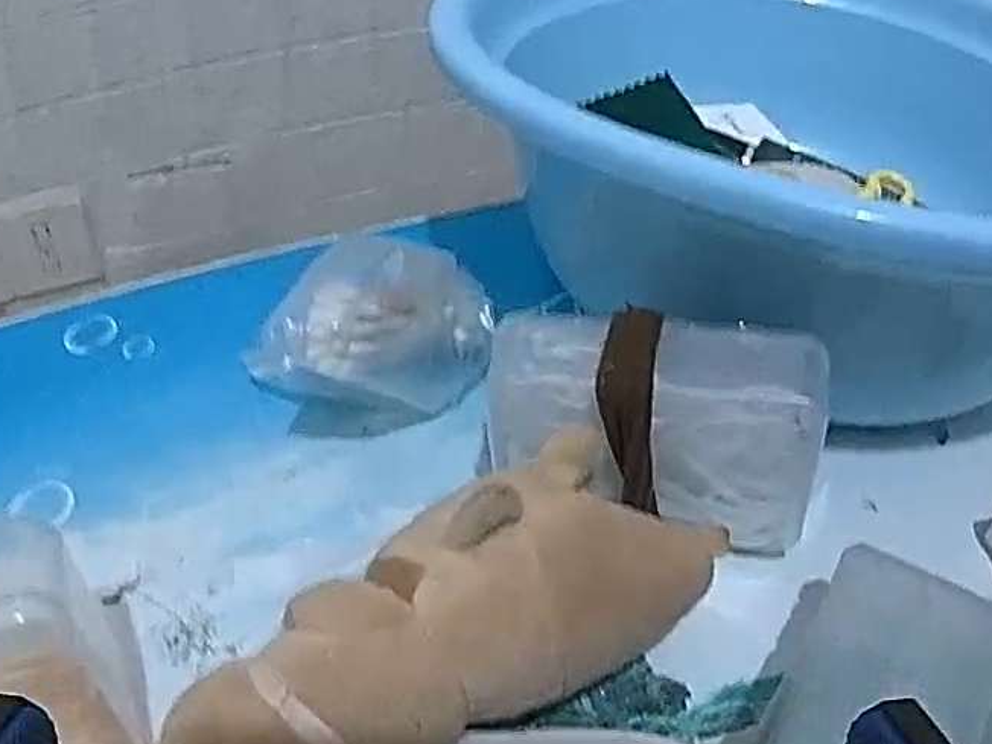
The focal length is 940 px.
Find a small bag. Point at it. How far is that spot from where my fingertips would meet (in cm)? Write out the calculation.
Where the fingertips would meet: pixel (444, 676), depth ≈ 13.1 cm
Small bag: pixel (367, 330), depth ≈ 24.1 cm
Ahead = object depth - fingertip depth = 24.1 - 13.1 = 11.0 cm
Right of the fingertips ≈ -2.0 cm
Down from the fingertips ≈ -6.1 cm
Distance = √(ahead² + right² + down²) = √(11.0² + (-2.0)² + (-6.1)²) = 12.7 cm
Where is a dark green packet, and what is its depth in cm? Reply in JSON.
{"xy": [656, 110], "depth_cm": 23.5}
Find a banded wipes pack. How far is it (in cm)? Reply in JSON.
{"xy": [656, 437], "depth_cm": 20.6}
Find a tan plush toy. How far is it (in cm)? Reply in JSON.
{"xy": [443, 650], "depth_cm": 16.8}
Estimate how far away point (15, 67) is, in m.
0.653
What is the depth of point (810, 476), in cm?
20.8
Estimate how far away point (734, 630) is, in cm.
21.6
